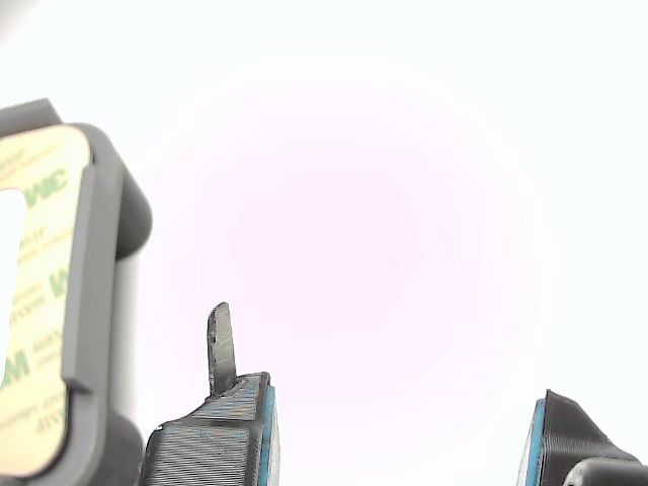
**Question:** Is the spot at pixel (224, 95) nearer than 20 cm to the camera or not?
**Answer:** nope

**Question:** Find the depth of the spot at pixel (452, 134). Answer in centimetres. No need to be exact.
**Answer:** I'd estimate 34 cm.

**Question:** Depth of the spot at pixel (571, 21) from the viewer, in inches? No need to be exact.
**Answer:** I'd estimate 15 in.

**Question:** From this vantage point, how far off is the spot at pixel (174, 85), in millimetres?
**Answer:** About 378 mm.

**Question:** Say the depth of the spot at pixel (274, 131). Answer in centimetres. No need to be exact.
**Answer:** Somewhere near 36 cm.

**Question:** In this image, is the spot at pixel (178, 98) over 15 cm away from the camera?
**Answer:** yep

